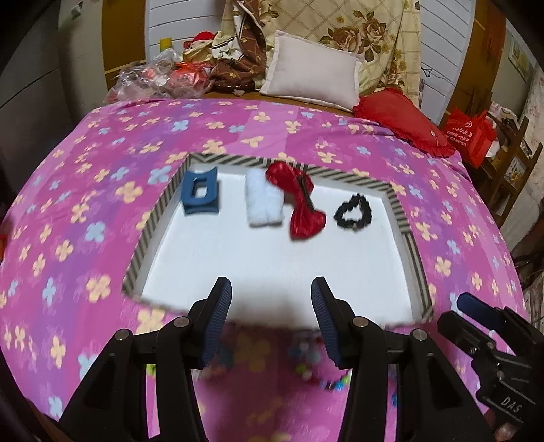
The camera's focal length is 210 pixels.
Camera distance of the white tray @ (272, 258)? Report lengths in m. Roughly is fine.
About 0.24 metres.

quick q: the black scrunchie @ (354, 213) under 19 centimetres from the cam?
no

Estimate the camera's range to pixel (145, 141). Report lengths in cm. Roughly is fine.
About 37 centimetres.

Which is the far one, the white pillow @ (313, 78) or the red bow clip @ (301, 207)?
That's the white pillow.

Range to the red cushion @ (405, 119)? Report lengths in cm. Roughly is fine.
It's roughly 56 centimetres from the lens.

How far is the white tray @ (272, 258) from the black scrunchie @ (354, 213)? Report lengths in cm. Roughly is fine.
It's about 15 centimetres.

